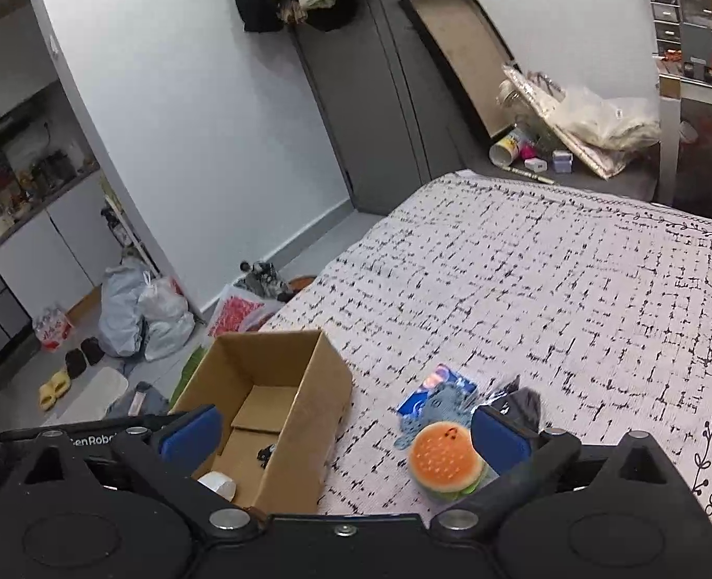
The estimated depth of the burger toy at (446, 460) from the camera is 23.5cm.
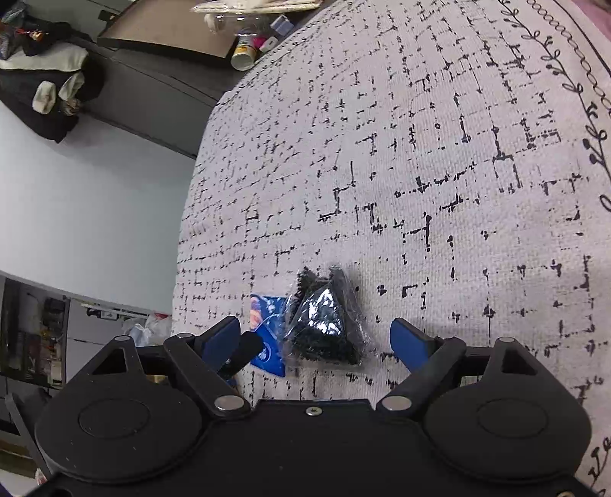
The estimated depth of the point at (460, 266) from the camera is 14.6cm.
